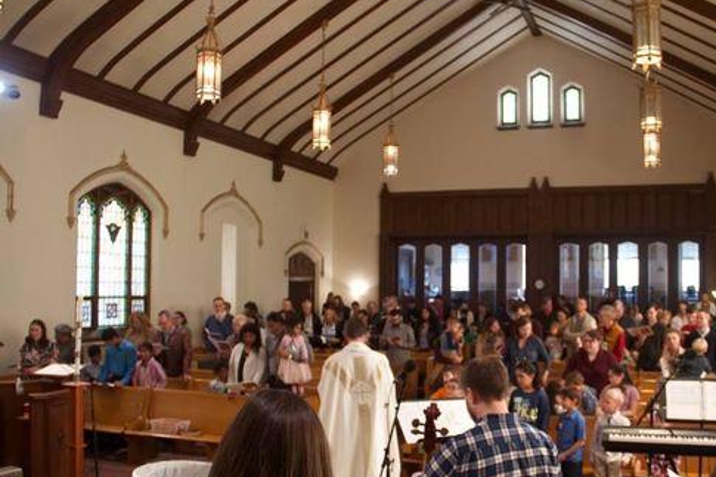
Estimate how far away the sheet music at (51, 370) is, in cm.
699.2
